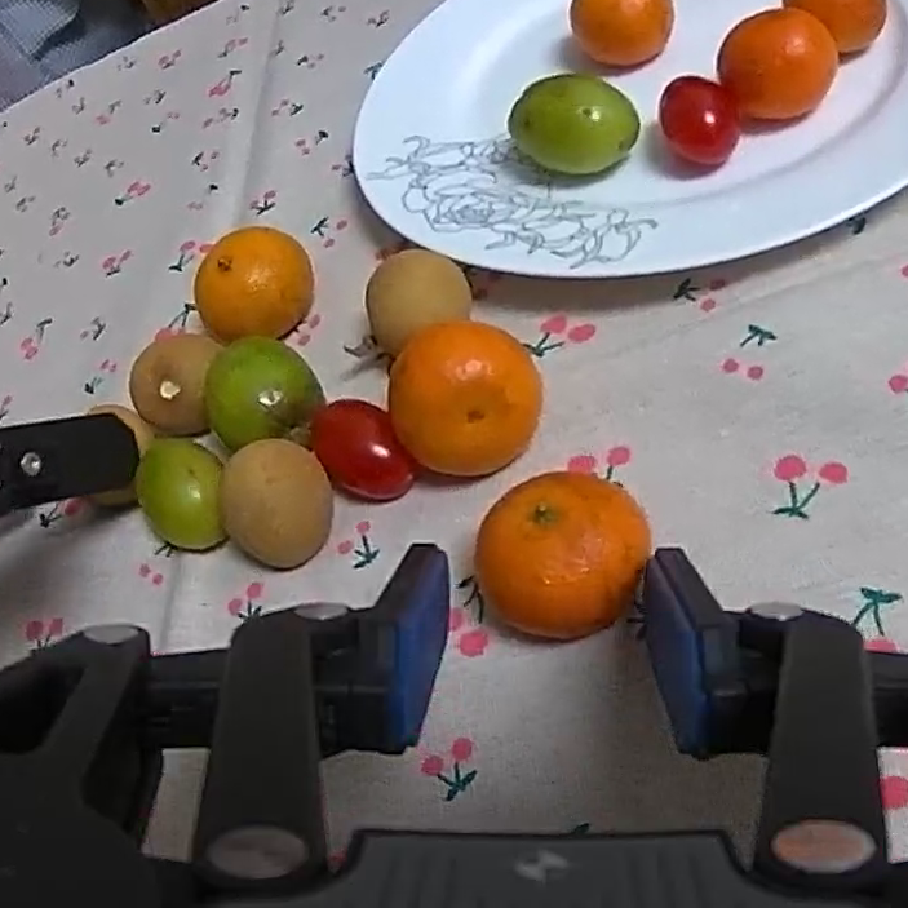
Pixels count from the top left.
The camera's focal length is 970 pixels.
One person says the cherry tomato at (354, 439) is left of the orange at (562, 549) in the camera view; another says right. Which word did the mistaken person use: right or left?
right
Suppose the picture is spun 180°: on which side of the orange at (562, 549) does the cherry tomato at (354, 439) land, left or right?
right
